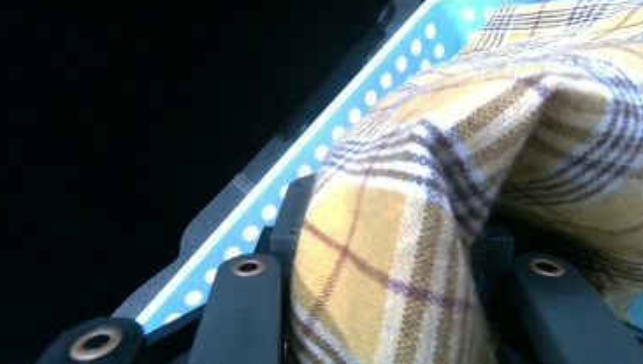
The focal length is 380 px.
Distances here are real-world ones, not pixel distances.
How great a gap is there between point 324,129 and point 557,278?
0.547ft

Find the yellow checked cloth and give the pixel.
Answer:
(406, 259)

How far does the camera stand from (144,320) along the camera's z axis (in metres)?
0.201

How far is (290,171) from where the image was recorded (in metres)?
0.219

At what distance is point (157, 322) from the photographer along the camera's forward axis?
8.01 inches

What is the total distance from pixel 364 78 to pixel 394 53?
0.026 m

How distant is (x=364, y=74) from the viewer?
0.229m

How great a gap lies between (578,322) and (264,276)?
0.053 metres

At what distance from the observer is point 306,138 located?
22.1cm

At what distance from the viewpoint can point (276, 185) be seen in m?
0.217

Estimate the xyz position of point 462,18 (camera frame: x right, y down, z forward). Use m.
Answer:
(0.089, -0.103, 0.235)

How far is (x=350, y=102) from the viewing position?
0.228m

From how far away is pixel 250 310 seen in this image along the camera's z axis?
0.063 meters

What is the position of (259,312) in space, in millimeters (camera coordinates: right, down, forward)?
(-10, 21, 63)

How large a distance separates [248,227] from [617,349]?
182 mm
